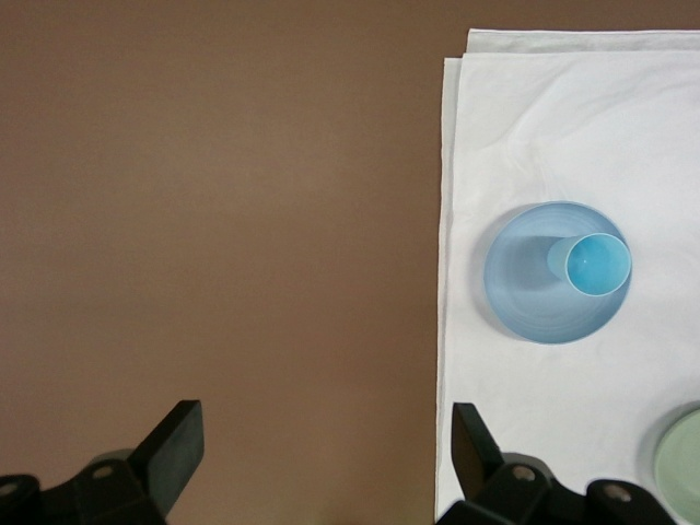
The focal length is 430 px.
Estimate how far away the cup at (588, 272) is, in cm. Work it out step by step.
Physical size ≈ 7.7 cm
Edge pixels: (588, 234), (588, 294)
Size in pixels = 294 − 234 = 60 px
Distance = focal length × physical size ÷ size in pixels = 430 × 7.7 ÷ 60 = 55.2 cm
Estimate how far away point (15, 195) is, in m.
0.63
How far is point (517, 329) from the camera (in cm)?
58.9
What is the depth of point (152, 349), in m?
0.65
